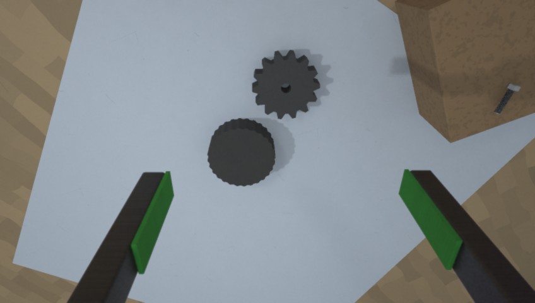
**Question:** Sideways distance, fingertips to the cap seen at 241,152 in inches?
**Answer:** left: 1.0 in

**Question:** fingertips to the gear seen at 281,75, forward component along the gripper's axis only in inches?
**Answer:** 5.1 in

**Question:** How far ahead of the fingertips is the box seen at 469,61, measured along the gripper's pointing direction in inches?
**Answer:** 3.6 in

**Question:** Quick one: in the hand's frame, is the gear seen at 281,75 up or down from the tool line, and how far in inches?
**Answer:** up: 0.2 in

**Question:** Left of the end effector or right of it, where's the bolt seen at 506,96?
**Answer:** right

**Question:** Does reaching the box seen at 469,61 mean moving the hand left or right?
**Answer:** right

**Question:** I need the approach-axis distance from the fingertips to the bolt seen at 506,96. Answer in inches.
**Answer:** 3.5 in

